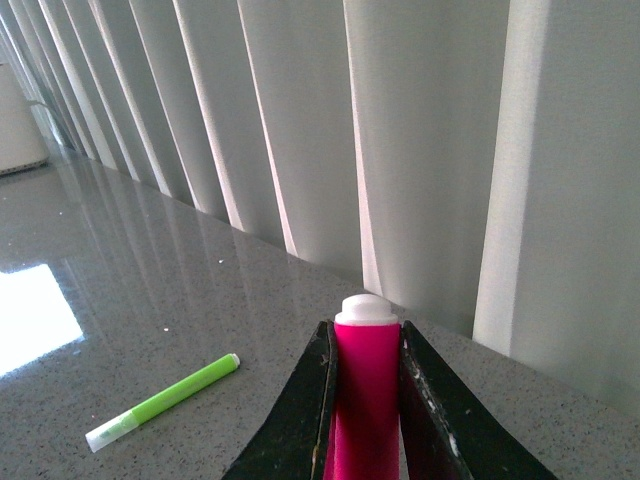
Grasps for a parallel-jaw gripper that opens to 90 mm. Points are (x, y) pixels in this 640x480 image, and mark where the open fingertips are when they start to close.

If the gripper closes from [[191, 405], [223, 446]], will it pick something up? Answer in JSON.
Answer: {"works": false, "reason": "misses"}

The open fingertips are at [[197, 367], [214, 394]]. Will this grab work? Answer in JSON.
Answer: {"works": true}

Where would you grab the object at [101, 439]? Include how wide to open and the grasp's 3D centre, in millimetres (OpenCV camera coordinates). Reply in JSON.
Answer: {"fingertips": [[156, 388], [173, 421]], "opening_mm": 49, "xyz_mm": [-138, 142, 352]}

